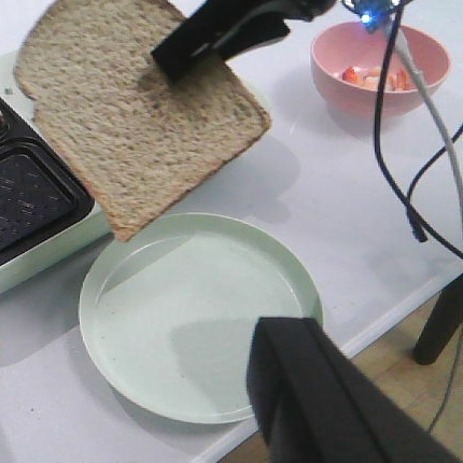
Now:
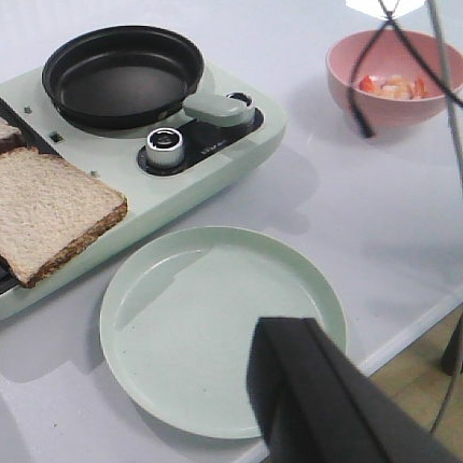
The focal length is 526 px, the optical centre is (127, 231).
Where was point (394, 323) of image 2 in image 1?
[370, 312]
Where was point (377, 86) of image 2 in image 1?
[360, 77]
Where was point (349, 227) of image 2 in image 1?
[328, 217]
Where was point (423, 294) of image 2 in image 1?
[399, 284]
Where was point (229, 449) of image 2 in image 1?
[205, 434]
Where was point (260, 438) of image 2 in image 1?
[235, 424]
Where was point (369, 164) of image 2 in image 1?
[350, 154]
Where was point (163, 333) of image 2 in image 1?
[142, 319]
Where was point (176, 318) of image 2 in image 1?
[155, 304]
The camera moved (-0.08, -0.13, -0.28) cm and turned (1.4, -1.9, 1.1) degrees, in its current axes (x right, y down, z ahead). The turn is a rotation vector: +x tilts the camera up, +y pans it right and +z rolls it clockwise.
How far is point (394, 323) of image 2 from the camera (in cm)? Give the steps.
In image 1: (370, 312)
Lens distortion: small
Without the rotation = (370, 312) rotated by (-1.4, 1.9, -1.1) degrees = (394, 322)
Disparity in y = 322 − 323 = -1 px, too small to triangulate
Depth by eye ≈ 41.4 cm
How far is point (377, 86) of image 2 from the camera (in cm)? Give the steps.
In image 1: (360, 77)
Lens distortion: small
Without the rotation = (360, 77) rotated by (-1.4, 1.9, -1.1) degrees = (377, 84)
Disparity in y = 84 − 86 = -2 px, too small to triangulate
Depth by eye ≈ 58.1 cm
